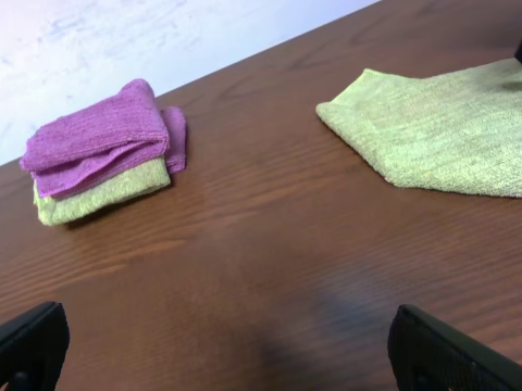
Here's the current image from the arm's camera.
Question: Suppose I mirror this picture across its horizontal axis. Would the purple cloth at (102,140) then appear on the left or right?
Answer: Left.

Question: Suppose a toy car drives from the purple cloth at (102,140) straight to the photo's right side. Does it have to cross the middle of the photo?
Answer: Yes.

